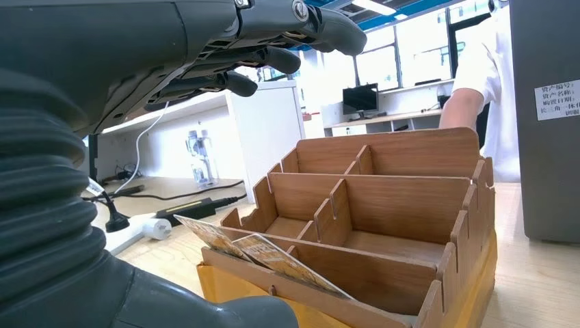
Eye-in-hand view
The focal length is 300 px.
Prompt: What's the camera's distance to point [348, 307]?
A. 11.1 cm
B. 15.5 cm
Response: B

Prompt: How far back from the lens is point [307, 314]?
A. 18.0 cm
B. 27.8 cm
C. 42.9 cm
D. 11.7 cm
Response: A

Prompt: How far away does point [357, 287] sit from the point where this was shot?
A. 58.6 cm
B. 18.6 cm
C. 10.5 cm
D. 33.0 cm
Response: B

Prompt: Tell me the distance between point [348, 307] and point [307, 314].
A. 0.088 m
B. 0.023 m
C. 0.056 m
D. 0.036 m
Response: D

